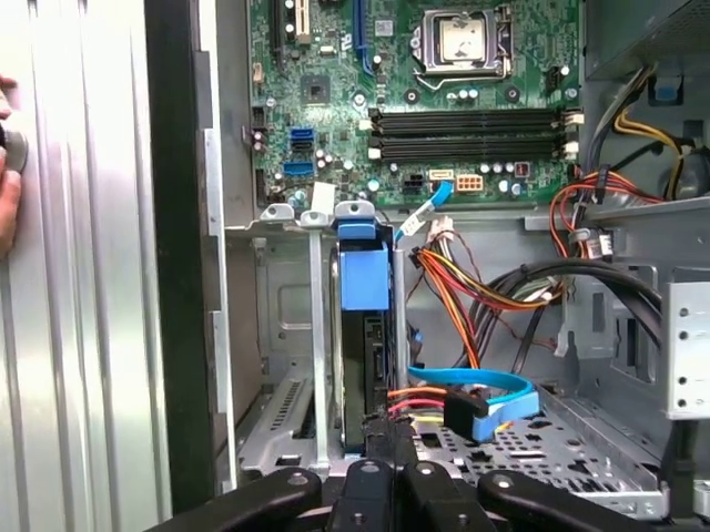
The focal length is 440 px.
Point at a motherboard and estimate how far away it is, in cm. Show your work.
Location: (385, 99)
Opposite edges: (253, 104), (578, 104)
Apparent size = 578 − 253 = 325 px
Physical size ≈ 24.8 cm
Depth = focal length × physical size ÷ apparent size = 440 × 24.8 ÷ 325 = 33.6 cm
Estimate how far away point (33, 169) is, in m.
0.358
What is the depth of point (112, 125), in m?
0.355
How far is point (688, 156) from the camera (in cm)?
33.5
